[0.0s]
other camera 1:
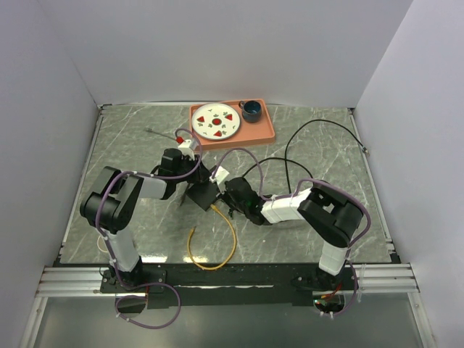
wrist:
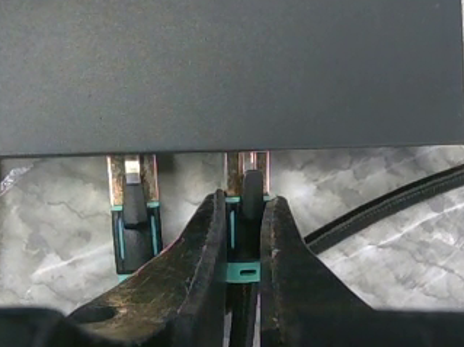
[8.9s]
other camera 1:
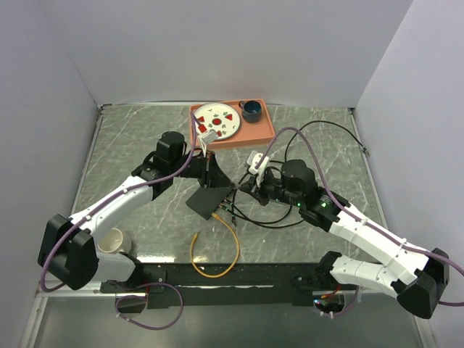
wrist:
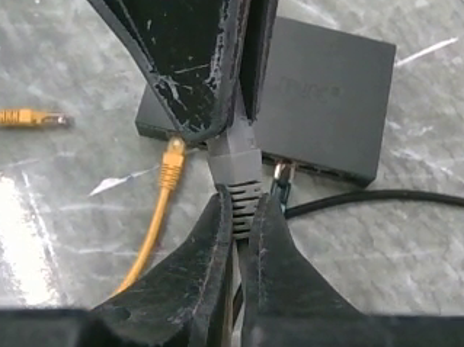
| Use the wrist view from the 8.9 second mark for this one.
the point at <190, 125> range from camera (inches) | 5.6 |
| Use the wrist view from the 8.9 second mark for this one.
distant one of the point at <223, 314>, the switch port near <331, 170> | switch port near <331, 170> |
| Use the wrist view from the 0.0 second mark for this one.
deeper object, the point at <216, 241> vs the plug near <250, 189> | plug near <250, 189> |
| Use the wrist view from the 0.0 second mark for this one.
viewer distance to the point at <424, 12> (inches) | 5.8 |
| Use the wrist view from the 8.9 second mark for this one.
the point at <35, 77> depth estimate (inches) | 15.7 |
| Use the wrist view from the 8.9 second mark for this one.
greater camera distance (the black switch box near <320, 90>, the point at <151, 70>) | black switch box near <320, 90> |
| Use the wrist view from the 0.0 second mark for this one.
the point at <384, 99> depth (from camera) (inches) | 5.7 |
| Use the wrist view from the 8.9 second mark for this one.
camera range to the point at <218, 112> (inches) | 5.5 |
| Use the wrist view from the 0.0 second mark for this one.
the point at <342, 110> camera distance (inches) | 5.6 |
